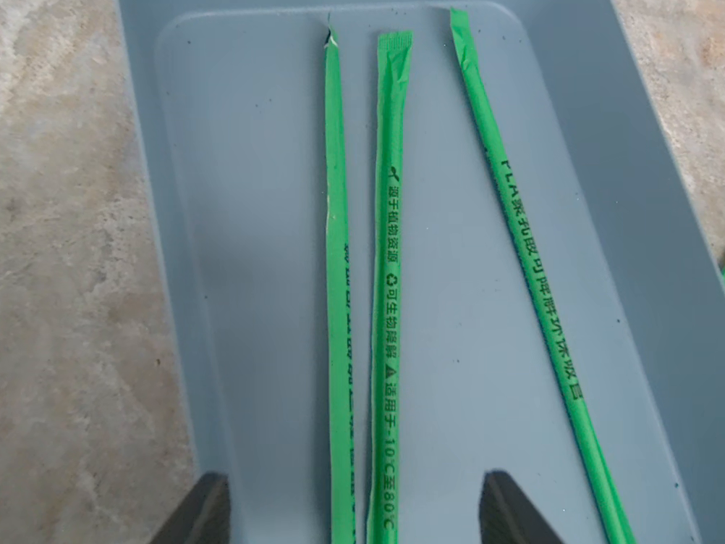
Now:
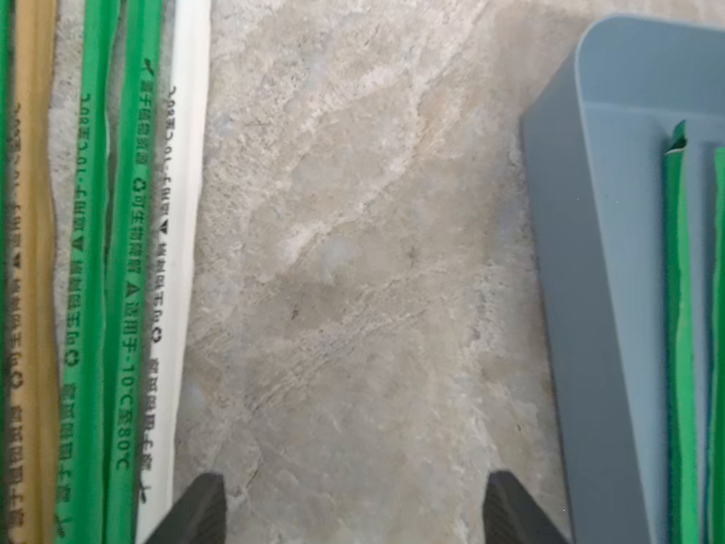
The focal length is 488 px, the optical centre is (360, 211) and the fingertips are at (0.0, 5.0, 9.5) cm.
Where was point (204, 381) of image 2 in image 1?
out of view
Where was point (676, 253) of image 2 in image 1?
[329, 146]
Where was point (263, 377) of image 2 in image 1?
out of view
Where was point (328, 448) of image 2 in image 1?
out of view
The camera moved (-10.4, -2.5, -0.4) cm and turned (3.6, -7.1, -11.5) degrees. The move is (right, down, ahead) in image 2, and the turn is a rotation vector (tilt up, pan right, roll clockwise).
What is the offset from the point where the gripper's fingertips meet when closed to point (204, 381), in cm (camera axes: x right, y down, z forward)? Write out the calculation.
Same point in image 1: out of view, so can't triangulate
Depth ≈ 14.0 cm
Right of the camera ≈ -4.5 cm
Down from the camera ≈ 4.6 cm
Offset = (right, down, depth) - fingertips = (-4.5, 4.6, 14.0) - (0.0, 5.0, 9.5) = (-4.5, -0.4, 4.5) cm
Is that point where the fingertips would close? no
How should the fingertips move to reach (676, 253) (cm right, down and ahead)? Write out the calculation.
Same point in image 1: (329, 146)
Lens distortion: small
Without the rotation = (329, 146) rotated by (-3.6, 7.1, 11.5) degrees = (400, 178)
Shift in x = 400 - 676 = -276 px
Pixels from centre = 400 - 360 = 40 px
Depth = (focal length * move right - pixels from centre * move ahead) / shift = (488 * (-10.4) - 40 * (-0.4)) / (-276) = (-5075.2 - (-16)) / (-276) = -5059.2 / (-276) = 18.3 cm
Right of the camera = (x - centre x) * depth / focal length = (676 - 360) * 18.3 / 488 = 11.8 cm
Down from the camera = (y - centre y) * depth / focal length = (253 - 211) * 18.3 / 488 = 1.6 cm
Offset = (right, down, depth) - fingertips = (11.8, 1.6, 18.3) - (0.0, 5.0, 9.5) = (11.8, -3.4, 8.8) cm
Is that point where the fingertips would close? no
